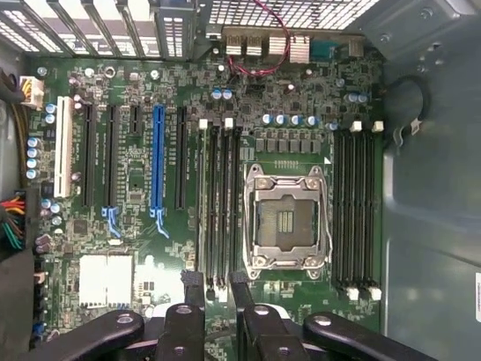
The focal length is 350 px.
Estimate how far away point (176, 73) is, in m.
0.314
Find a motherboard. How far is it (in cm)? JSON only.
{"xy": [170, 167], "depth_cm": 31.1}
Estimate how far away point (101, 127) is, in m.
0.309
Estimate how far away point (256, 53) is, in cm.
30.2
